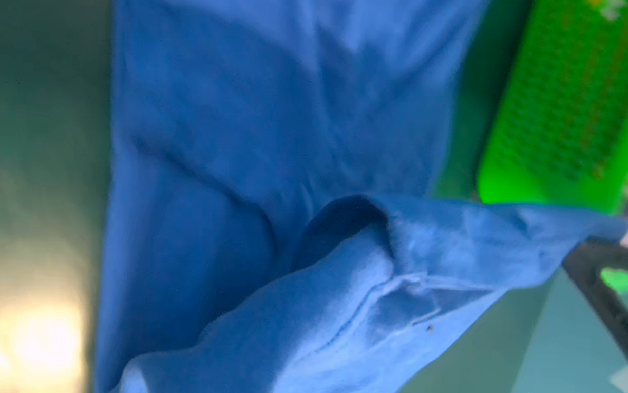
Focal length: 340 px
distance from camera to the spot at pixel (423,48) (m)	0.221
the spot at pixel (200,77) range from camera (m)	0.139
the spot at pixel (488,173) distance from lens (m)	0.318
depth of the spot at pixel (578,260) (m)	0.188
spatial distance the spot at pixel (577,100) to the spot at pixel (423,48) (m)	0.121
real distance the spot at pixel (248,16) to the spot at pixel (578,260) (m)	0.181
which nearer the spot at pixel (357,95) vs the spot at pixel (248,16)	spot at pixel (248,16)
